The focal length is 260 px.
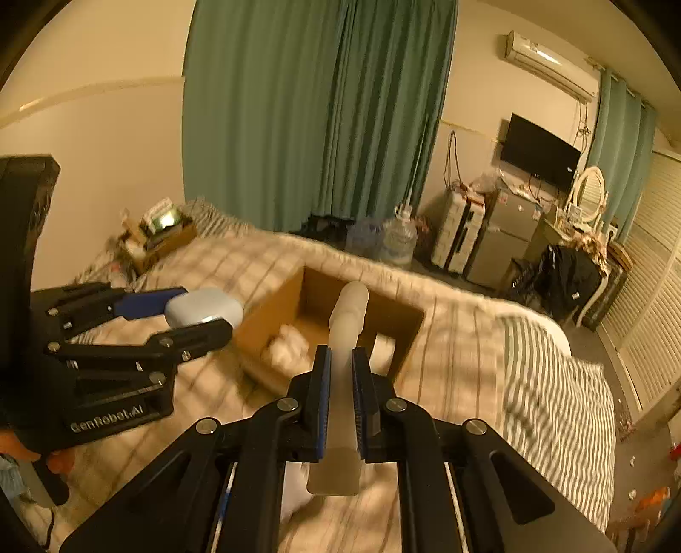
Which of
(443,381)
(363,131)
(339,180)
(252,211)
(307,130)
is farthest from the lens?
(339,180)

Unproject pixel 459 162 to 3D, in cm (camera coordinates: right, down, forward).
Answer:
(99.8, -102.9, 186.3)

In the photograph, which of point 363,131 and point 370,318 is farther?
point 363,131

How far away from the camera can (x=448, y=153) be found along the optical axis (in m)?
1.864

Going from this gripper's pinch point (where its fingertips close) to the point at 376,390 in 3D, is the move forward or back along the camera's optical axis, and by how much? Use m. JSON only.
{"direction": "back", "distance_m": 0.042}

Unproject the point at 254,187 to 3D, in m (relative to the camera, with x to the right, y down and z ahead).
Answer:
(-0.501, -0.572, 1.403)

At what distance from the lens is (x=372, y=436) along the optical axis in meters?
0.067

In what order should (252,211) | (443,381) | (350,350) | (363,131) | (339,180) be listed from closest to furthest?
(350,350)
(443,381)
(252,211)
(363,131)
(339,180)

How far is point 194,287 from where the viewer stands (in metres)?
0.416

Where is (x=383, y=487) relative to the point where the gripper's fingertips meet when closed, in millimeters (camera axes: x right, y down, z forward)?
(44, 176, 84)

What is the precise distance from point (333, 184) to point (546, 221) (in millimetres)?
1956

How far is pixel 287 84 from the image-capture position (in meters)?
1.223

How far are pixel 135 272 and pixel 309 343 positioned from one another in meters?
0.510

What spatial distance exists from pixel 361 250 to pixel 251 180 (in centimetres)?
100.3

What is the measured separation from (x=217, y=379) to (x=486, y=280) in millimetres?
2084

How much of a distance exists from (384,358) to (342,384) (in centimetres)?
25.6

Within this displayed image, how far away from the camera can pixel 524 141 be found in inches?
58.91

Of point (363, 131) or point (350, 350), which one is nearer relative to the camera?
point (350, 350)

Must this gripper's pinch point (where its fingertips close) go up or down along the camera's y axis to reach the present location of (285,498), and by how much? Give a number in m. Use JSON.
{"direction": "down", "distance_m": 0.182}

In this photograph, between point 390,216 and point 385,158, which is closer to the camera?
point 385,158

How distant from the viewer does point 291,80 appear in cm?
124.3

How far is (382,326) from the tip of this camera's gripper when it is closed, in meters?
0.320

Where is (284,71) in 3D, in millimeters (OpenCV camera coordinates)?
(-328, -1265, 1139)

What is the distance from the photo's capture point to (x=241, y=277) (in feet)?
1.569

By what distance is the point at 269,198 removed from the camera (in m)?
1.618

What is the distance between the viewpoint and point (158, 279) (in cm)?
41.6

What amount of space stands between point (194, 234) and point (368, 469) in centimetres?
67.7
